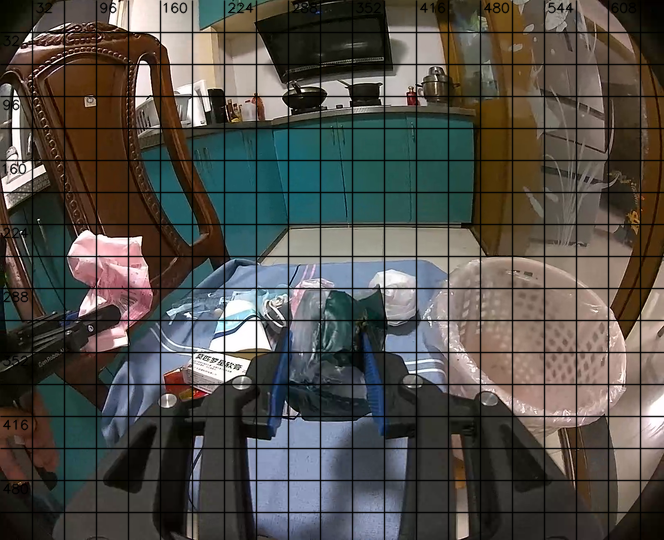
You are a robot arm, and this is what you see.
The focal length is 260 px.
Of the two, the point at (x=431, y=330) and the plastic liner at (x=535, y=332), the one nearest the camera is the point at (x=431, y=330).
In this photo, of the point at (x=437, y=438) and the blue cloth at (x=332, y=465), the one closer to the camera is the point at (x=437, y=438).
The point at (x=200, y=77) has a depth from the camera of 1334 millimeters.
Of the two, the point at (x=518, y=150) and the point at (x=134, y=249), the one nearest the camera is the point at (x=134, y=249).
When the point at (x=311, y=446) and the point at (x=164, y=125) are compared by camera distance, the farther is the point at (x=164, y=125).
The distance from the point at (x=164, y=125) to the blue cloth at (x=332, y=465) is 577 millimeters.
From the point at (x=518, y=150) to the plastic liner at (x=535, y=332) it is 882 millimeters.
